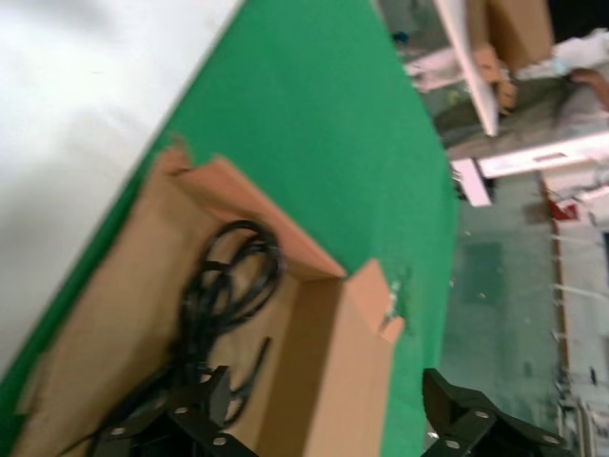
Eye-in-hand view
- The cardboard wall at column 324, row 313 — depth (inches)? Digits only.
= 13.5
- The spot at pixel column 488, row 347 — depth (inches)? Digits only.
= 145.3
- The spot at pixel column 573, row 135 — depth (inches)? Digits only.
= 94.1
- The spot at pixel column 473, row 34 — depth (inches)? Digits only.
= 42.3
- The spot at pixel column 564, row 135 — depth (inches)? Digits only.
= 95.3
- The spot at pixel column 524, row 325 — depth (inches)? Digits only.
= 191.3
